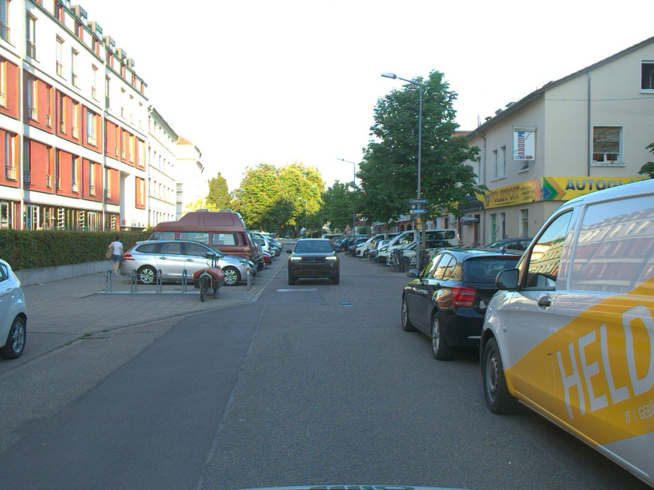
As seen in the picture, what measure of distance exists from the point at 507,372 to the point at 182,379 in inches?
142

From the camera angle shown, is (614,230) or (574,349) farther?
(574,349)

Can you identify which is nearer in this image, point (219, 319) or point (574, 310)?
point (574, 310)

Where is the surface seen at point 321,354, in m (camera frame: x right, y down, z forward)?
(-0.07, 1.40, 8.85)

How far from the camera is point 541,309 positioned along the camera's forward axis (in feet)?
16.2

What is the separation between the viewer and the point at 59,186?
138ft

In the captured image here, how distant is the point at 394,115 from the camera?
33099 mm

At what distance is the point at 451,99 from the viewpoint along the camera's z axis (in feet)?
111

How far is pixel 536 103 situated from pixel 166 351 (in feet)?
85.5

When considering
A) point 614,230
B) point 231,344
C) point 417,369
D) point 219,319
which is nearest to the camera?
point 614,230

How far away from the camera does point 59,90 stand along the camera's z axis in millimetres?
41513

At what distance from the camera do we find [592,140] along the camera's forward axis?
30.2 m

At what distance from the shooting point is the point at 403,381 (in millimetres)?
7409

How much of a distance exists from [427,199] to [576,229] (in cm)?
2588

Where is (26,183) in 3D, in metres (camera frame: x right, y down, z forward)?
(-16.87, -3.32, 37.09)

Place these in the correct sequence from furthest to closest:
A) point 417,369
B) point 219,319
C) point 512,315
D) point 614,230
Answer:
point 219,319
point 417,369
point 512,315
point 614,230

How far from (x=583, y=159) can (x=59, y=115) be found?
102ft

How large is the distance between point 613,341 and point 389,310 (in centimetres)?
1040

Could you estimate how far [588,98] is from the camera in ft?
98.6

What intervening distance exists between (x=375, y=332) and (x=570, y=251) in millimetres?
6656

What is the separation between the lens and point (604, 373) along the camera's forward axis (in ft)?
12.7

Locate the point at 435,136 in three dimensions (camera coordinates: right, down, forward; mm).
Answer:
(5264, -5032, 32028)

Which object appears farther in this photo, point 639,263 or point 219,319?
point 219,319
